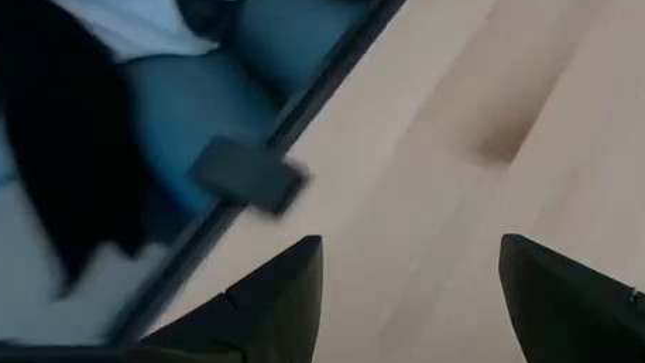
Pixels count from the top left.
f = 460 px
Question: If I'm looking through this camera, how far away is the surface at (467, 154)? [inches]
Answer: 7.3

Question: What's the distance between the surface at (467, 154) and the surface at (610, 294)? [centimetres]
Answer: 12.0

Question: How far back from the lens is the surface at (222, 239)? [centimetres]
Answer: 20.2

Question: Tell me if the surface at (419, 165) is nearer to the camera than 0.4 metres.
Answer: Yes

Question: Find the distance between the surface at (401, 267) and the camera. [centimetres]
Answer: 17.0

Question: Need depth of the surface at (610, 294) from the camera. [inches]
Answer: 2.7

